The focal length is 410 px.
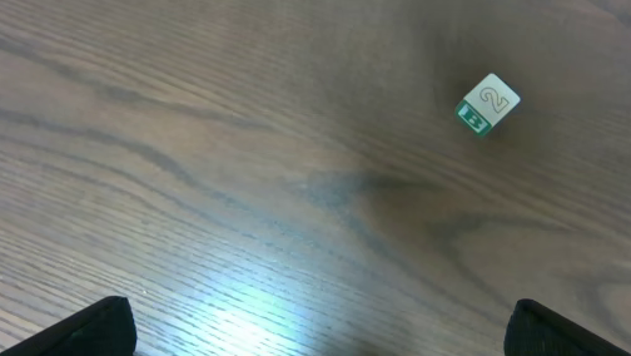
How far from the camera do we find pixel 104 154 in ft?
1.11

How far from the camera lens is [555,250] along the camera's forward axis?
0.30 m

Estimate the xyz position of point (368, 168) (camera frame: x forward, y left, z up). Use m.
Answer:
(0.323, -0.042, 0.007)

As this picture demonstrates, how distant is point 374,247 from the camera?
31.2cm

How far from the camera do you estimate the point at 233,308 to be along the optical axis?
311 mm

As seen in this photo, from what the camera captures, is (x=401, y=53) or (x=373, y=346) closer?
(x=373, y=346)

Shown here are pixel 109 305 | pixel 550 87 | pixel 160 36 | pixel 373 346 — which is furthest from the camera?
pixel 160 36

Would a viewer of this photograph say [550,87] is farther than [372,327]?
Yes

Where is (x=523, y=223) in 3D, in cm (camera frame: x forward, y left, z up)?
(30.8, -15.9, -3.5)

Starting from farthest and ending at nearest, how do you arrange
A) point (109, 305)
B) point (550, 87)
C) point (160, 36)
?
point (160, 36)
point (550, 87)
point (109, 305)

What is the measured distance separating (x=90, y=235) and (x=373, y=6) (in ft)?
0.99

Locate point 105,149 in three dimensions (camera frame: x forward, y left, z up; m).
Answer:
(0.339, 0.176, 0.024)

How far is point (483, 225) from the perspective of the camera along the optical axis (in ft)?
1.02

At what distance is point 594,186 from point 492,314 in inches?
4.97

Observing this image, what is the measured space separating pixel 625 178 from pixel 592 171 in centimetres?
2.5

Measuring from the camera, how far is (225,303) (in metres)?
0.31

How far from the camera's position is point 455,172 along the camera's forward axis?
318mm

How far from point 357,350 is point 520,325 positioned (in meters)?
0.23

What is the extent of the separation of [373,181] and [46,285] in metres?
0.27

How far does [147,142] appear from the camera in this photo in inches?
13.29

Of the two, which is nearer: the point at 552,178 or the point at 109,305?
the point at 109,305

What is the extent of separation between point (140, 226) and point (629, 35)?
0.43m

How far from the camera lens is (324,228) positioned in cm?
31.7
